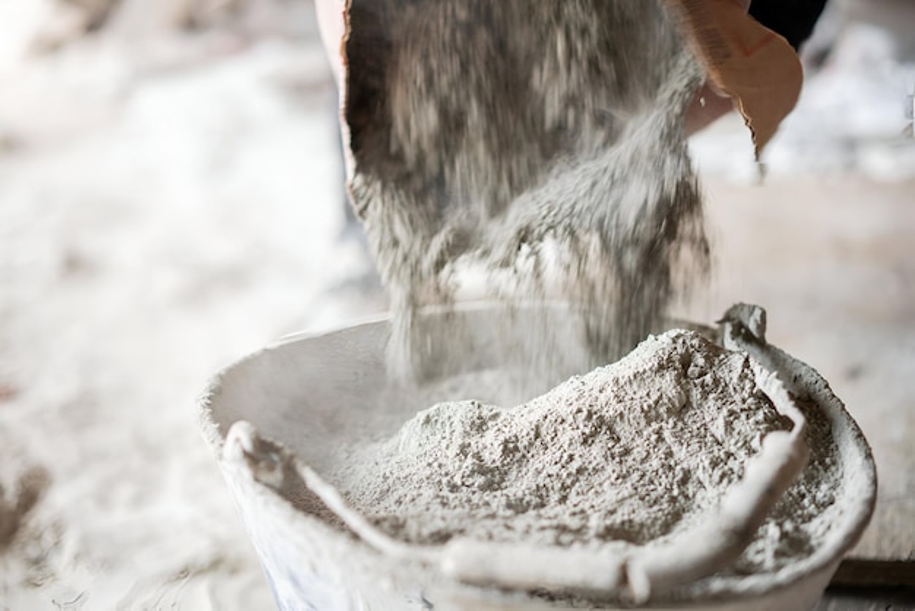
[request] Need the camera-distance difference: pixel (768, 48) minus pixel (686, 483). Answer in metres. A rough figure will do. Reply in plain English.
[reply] Pixel (768, 48) sits deeper in the scene than pixel (686, 483), by 0.13 m.
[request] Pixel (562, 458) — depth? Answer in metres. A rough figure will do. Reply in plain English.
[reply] The camera sees pixel (562, 458) at a depth of 0.62 m.
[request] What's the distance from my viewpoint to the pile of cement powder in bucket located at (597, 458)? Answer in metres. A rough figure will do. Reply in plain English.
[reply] The z-distance from the camera to the pile of cement powder in bucket located at (597, 458) is 0.62 m.
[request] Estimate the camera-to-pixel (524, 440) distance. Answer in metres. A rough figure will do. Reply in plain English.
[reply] The camera sees pixel (524, 440) at a depth of 0.64 m.
